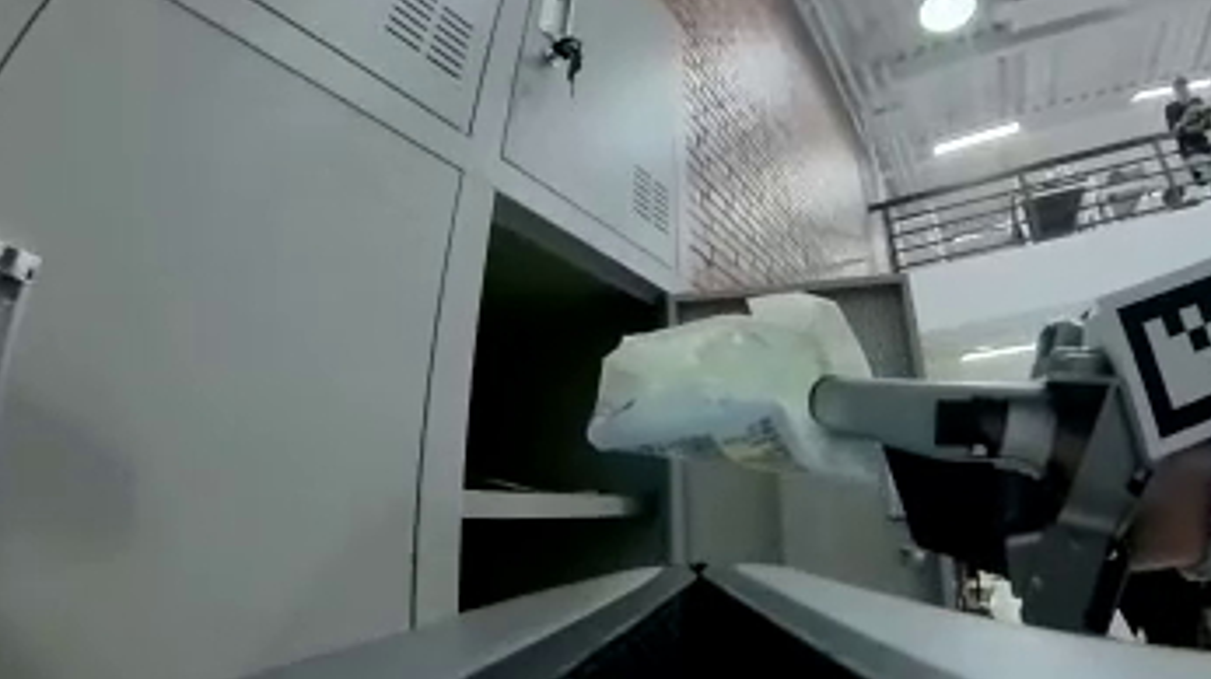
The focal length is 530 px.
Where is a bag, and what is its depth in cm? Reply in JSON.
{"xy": [715, 386], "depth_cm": 24.7}
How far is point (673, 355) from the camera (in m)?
0.266
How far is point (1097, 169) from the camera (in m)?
4.537
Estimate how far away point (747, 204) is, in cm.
205.0
